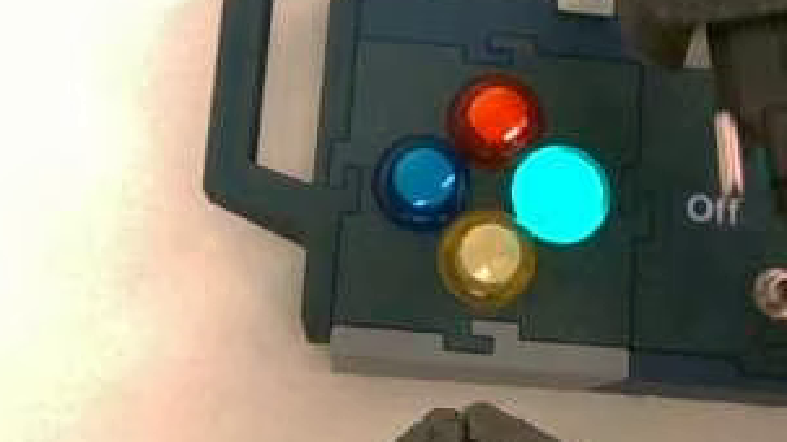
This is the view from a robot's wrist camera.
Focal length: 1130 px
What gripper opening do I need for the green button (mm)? 35
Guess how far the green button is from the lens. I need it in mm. 379
